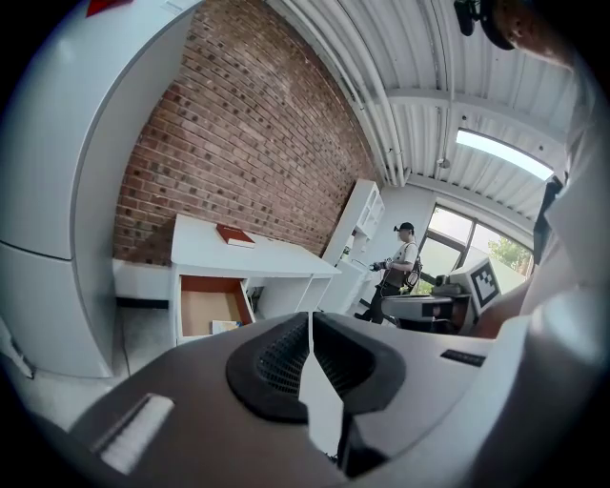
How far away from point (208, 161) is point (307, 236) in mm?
1259

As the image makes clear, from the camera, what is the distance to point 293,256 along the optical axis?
106.2 cm

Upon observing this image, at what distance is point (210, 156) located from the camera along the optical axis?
735mm

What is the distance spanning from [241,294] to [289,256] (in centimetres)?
44.9

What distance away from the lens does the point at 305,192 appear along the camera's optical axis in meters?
1.427

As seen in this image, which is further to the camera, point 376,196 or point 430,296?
point 376,196

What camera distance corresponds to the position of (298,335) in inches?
3.34

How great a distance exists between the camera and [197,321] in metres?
0.460

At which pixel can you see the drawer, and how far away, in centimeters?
(213, 310), 54.9 centimeters

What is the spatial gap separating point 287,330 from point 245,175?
3.667 ft

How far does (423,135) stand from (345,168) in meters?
1.351

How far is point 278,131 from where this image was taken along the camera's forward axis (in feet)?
3.158

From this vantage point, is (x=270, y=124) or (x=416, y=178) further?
(x=416, y=178)

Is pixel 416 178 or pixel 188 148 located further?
pixel 416 178

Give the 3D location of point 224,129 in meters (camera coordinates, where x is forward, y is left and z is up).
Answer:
(0.711, 0.532, 0.724)

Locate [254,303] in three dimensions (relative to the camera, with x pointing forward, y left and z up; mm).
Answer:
(1370, 549, -643)

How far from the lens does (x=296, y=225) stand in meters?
1.535

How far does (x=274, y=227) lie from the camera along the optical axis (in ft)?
4.396
